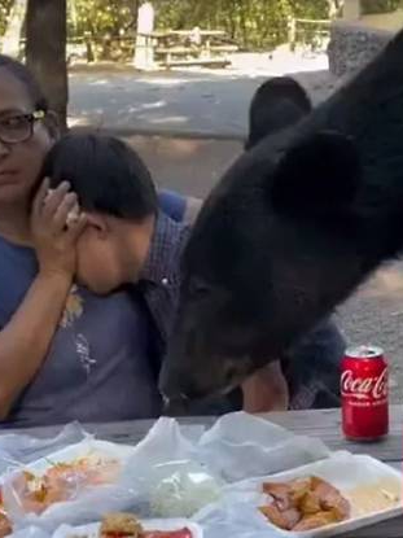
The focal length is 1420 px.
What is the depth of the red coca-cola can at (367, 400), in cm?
251.8
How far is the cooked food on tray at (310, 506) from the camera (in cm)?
211.5
